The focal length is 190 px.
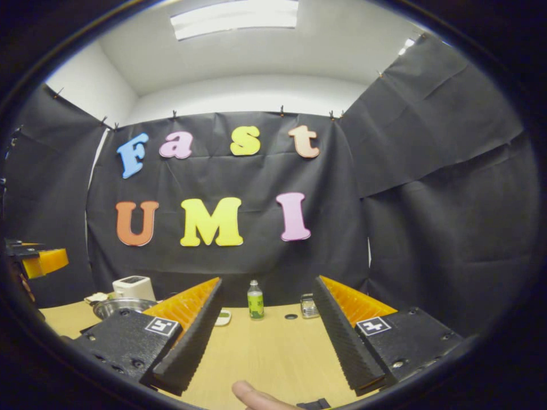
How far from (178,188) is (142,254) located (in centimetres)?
51.7

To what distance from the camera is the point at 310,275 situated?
0.957 m

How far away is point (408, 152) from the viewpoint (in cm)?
66.2

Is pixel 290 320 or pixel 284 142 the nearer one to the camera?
pixel 290 320

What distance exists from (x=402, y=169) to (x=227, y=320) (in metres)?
1.099

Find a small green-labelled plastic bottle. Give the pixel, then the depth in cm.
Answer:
(255, 299), 63.0 cm

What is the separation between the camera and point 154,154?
100.5cm

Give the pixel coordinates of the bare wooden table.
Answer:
[271,353]

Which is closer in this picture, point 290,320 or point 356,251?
point 290,320

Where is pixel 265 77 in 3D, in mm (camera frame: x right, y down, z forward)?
(-79, -1681, 1641)

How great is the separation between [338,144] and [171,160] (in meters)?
1.163

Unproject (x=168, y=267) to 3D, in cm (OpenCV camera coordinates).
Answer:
(-59.8, 40.4, 87.2)

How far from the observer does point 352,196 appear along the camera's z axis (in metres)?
1.087

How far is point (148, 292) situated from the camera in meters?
0.650

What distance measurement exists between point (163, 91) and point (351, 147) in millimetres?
2017

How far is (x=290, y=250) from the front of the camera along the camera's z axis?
0.993 metres

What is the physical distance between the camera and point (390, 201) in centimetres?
81.3

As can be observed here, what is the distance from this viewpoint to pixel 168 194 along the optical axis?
99.0 centimetres

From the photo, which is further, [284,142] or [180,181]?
[284,142]
